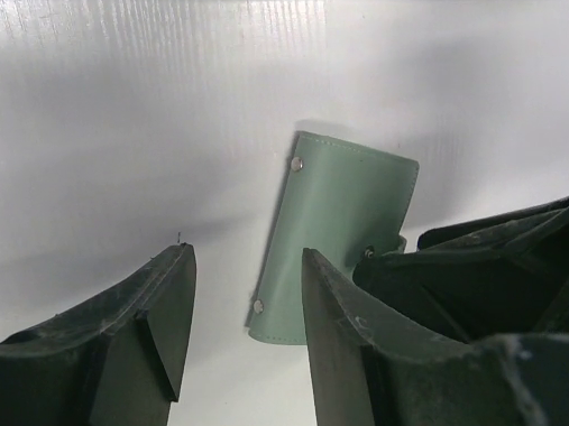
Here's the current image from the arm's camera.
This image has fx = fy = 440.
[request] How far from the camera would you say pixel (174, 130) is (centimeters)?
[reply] Approximately 17.5 centimeters.
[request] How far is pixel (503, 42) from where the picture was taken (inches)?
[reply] Estimated at 11.0 inches.
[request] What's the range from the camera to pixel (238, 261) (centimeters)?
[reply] Depth: 21.0 centimeters.
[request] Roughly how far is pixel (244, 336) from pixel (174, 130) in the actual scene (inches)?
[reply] I'd say 4.4 inches.
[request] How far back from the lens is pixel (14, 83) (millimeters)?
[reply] 139 millimeters from the camera.
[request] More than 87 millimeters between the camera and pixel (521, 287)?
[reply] yes
